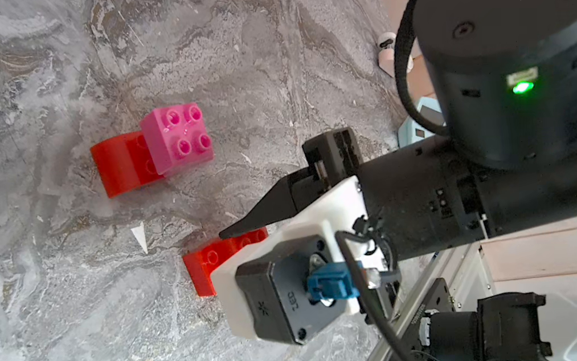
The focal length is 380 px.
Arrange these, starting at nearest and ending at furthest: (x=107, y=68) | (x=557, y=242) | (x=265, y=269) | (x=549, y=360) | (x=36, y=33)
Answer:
1. (x=265, y=269)
2. (x=36, y=33)
3. (x=107, y=68)
4. (x=549, y=360)
5. (x=557, y=242)

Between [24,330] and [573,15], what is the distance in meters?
0.255

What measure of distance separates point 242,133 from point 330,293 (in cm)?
21.9

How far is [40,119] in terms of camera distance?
0.715ft

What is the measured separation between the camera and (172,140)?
0.218m

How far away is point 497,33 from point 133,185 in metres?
0.195

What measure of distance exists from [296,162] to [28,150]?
0.237m

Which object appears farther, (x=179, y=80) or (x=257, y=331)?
(x=179, y=80)

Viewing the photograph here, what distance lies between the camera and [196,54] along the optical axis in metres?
0.323

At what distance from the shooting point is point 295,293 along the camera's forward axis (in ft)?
0.474

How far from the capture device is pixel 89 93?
24.5 cm

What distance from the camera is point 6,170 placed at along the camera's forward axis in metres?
0.198

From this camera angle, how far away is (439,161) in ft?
0.658

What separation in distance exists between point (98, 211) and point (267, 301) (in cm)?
14.3

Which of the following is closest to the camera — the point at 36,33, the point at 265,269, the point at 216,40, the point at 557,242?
the point at 265,269

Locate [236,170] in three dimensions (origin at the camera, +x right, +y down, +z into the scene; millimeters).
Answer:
(-46, -7, 325)

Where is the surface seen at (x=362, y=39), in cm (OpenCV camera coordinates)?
(9.6, -17.5, 55.9)

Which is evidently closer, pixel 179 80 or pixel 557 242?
pixel 179 80

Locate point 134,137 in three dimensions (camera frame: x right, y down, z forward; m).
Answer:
(-0.097, -0.024, 0.235)

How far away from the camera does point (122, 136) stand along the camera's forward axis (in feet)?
0.764

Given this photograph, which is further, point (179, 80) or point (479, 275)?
point (479, 275)

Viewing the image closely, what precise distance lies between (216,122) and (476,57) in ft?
0.737

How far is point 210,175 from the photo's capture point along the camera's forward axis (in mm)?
303
